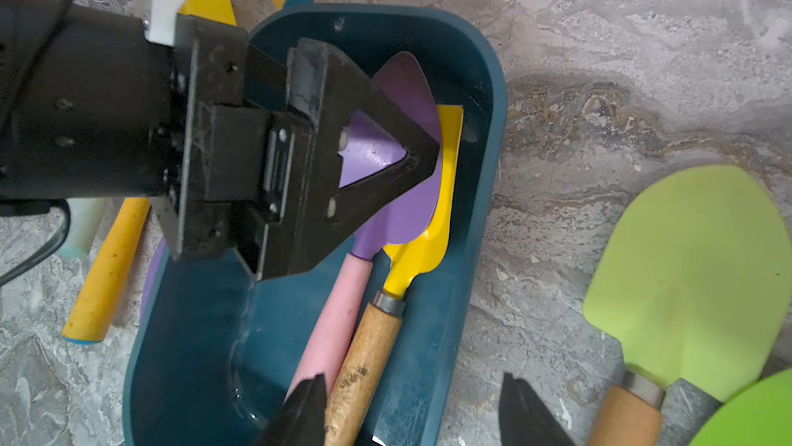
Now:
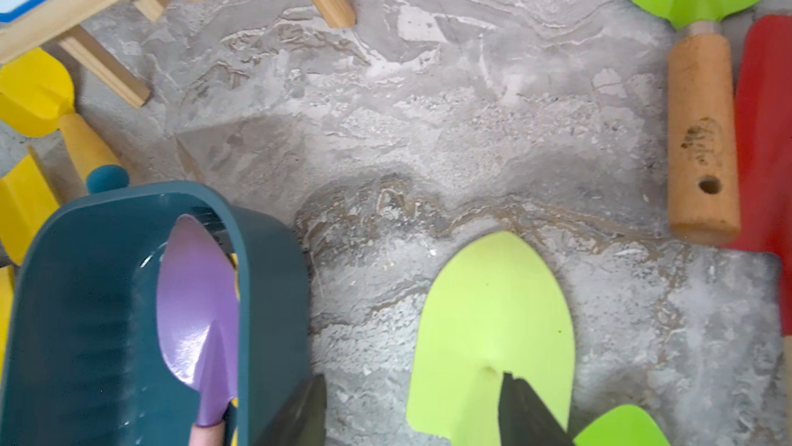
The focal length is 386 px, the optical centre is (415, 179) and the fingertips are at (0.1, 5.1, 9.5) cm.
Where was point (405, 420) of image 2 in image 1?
[570, 313]
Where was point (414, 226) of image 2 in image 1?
[622, 138]
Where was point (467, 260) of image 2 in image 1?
[682, 183]
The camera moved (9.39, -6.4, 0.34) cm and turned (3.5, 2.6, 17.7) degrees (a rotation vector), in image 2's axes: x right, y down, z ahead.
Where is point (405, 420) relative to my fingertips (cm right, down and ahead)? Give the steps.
Match in image 1: (570, 313)
Lens distortion: small
With the camera's turn undone = (570, 313) rotated by (-3.5, -2.6, -17.7) degrees = (590, 285)
Disparity in x = 590 - 405 = 185 px
Pixels from centre = 590 - 415 = 175 px
Depth = (focal length × move right - pixels from centre × move ahead) / disparity = (386 × 9.39 - 175 × 0.34) / 185 = (3624.54 - 59.5) / 185 = 3565.04 / 185 = 19.3 cm
Right of the camera ≈ -0.5 cm
Down from the camera ≈ 11.3 cm
Offset = (right, down, depth) - fingertips = (-0.5, 11.3, 19.3) - (0.1, 5.1, 9.5) = (-0.6, 6.2, 9.8) cm
Between the fingers? no
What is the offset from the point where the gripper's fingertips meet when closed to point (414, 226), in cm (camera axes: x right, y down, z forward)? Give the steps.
Match in image 1: (622, 138)
Lens distortion: small
With the camera's turn undone = (622, 138) rotated by (-3.5, -2.6, -17.7) degrees = (581, 106)
Disparity in x = 581 - 414 = 167 px
Pixels from centre = 581 - 415 = 166 px
Depth = (focal length × move right - pixels from centre × move ahead) / disparity = (386 × 9.39 - 166 × 0.34) / 167 = (3624.54 - 56.44) / 167 = 3568.1 / 167 = 21.4 cm
Right of the camera = (x - centre x) × depth / focal length = (414 - 415) × 21.4 / 386 = -0.1 cm
Down from the camera = (y - centre y) × depth / focal length = (226 - 179) × 21.4 / 386 = 2.6 cm
Offset = (right, down, depth) - fingertips = (-0.1, 2.6, 21.4) - (0.1, 5.1, 9.5) = (-0.2, -2.5, 11.9) cm
Between the fingers? no
